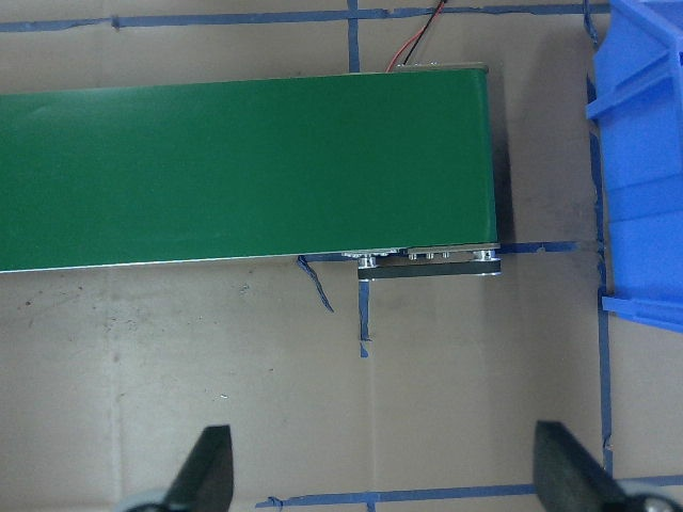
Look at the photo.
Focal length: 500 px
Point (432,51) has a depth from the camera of 49.3 cm.
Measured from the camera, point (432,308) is 49.1 cm away.
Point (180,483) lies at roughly 11.2 cm from the camera.
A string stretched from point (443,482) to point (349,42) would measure 44.6 cm.
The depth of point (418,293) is 49.1 cm.
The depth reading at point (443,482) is 48.9 cm.
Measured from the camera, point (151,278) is 48.7 cm away.
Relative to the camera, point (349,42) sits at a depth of 49.3 cm.
